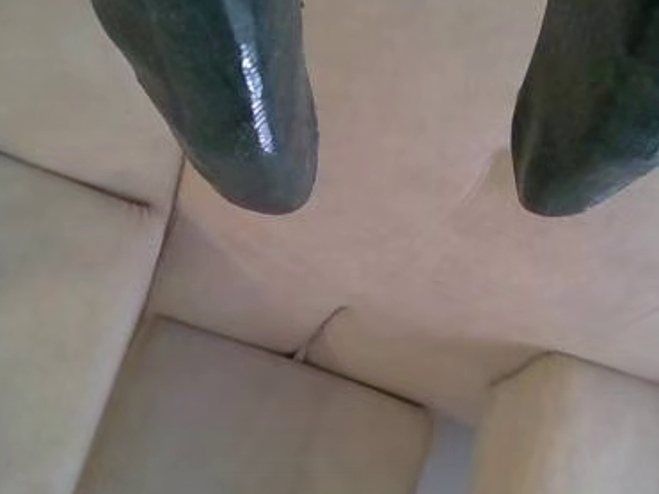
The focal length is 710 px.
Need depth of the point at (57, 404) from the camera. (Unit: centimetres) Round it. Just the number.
88
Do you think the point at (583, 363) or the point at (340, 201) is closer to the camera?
point at (340, 201)
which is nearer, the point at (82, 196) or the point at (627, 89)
point at (627, 89)
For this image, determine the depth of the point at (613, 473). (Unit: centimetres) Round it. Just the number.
97
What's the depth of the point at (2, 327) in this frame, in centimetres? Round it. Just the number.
88
